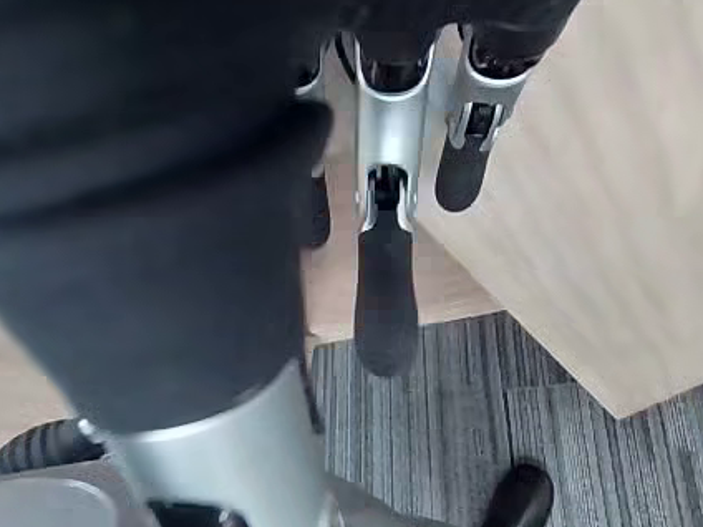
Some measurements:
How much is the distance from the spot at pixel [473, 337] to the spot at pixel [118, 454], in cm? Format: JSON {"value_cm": 71.0}
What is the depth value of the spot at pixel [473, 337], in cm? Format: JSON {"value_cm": 77.4}
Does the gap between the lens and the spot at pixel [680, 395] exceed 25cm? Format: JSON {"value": true}
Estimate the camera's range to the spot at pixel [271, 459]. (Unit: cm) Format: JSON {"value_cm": 11.7}
